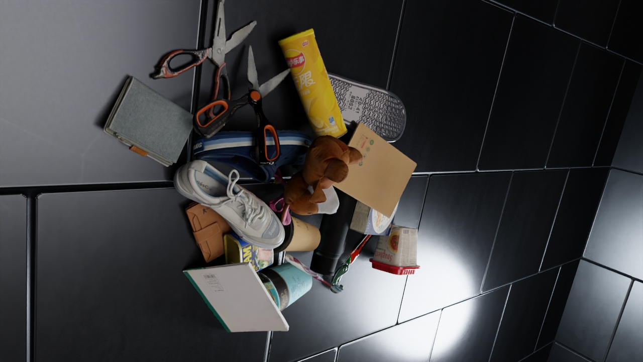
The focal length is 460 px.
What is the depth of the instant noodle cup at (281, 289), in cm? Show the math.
Opposite edges: (263, 269), (287, 307)
Physical span across the view ≈ 10.0 cm
Span in pixels = √((287 − 263)² + (307 − 269)²) = 45 px
Depth = focal length × physical span / span in pixels = 460 × 10.0 / 45 = 102.2 cm
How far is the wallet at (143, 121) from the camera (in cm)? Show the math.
Opposite edges: (115, 102), (184, 146)
Physical span across the view ≈ 13.6 cm
Span in pixels = √((184 − 115)² + (146 − 102)²) = 82 px
Depth = focal length × physical span / span in pixels = 460 × 13.6 / 82 = 76.3 cm
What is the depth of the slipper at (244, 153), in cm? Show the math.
Opposite edges: (193, 156), (305, 154)
Physical span across the view ≈ 21.3 cm
Span in pixels = √((305 − 193)² + (156 − 154)²) = 112 px
Depth = focal length × physical span / span in pixels = 460 × 21.3 / 112 = 87.5 cm
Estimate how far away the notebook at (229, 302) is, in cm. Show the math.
Opposite edges: (183, 271), (288, 329)
Physical span across the view ≈ 24.5 cm
Span in pixels = √((288 − 183)² + (329 − 271)²) = 120 px
Depth = focal length × physical span / span in pixels = 460 × 24.5 / 120 = 93.9 cm
